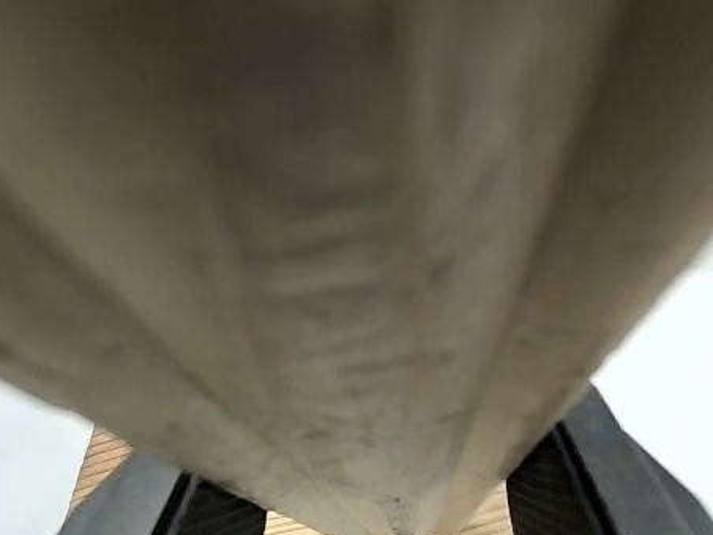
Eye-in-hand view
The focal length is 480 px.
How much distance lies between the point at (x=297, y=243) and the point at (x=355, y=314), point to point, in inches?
approximately 0.4 inches
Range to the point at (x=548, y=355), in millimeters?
approximately 49 millimeters
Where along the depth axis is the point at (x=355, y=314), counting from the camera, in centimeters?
approximately 4.4 centimeters
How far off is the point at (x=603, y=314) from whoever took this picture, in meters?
approximately 0.045 meters
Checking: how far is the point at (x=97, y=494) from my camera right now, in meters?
approximately 0.061 meters
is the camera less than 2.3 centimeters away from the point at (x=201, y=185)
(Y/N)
N
